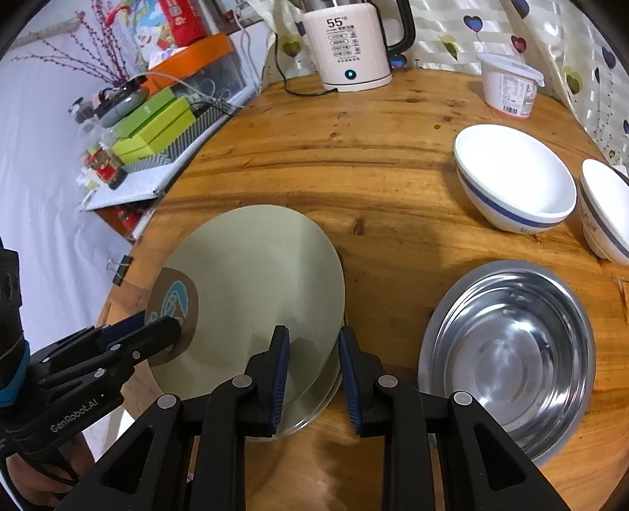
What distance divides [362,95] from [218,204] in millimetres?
311

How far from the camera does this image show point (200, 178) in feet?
1.160

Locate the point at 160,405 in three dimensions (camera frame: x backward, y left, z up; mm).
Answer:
(-57, 49, -47)

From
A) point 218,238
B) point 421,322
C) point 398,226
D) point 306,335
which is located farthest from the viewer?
point 398,226

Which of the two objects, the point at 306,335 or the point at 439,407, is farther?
the point at 306,335

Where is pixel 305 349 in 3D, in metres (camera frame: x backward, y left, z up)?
(-0.126, 0.005, -0.050)

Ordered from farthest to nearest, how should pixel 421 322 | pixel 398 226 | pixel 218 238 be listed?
pixel 398 226
pixel 218 238
pixel 421 322

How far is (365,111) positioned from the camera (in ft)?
1.085

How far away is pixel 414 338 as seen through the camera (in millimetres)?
153

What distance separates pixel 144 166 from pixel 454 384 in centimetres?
70.3

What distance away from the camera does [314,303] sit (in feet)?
0.445

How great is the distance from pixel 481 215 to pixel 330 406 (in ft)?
0.658

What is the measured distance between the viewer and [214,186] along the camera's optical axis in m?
0.323

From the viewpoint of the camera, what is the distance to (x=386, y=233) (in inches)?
8.00

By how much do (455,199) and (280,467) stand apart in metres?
0.265

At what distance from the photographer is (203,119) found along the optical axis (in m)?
0.482

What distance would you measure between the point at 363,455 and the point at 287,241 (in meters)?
0.150

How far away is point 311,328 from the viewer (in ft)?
0.425

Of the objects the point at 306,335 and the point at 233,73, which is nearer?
the point at 306,335

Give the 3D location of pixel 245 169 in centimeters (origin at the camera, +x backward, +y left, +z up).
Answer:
(-32.3, 9.5, 12.1)

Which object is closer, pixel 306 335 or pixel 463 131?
pixel 306 335

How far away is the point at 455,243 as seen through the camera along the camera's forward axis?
0.592ft

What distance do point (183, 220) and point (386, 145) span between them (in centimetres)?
27.9
